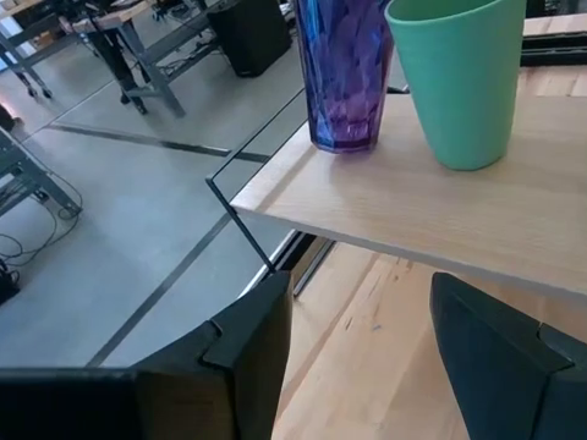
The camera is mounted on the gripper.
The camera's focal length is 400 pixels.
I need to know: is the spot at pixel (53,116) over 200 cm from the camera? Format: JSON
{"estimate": true}

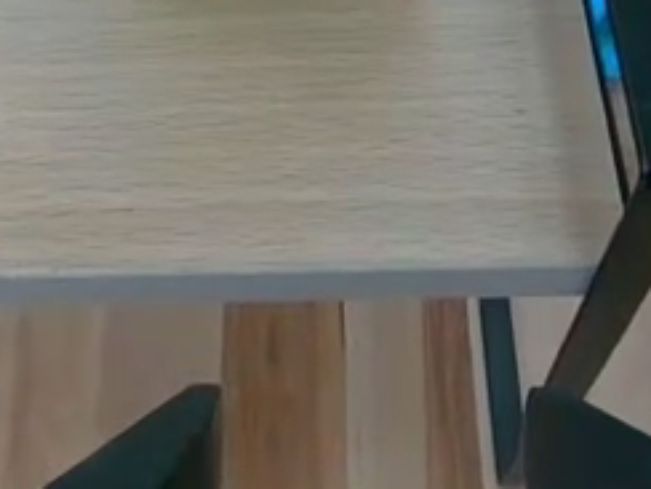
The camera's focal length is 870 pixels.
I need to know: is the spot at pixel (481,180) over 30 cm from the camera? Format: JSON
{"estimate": false}

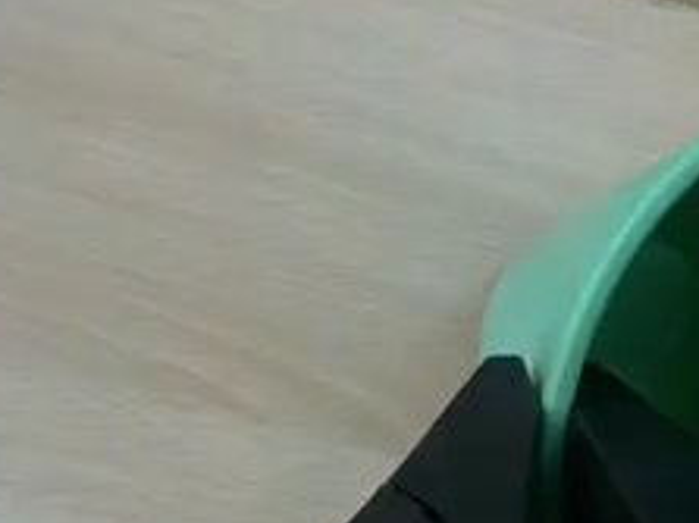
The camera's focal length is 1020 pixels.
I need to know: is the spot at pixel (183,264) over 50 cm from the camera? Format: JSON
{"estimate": false}

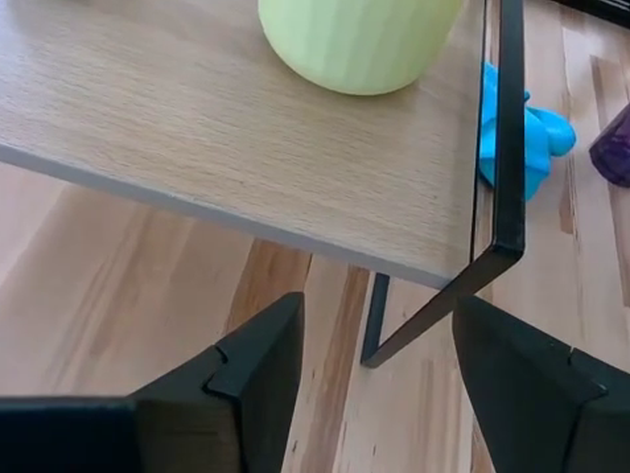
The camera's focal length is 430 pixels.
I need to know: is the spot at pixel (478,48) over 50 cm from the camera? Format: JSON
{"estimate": false}

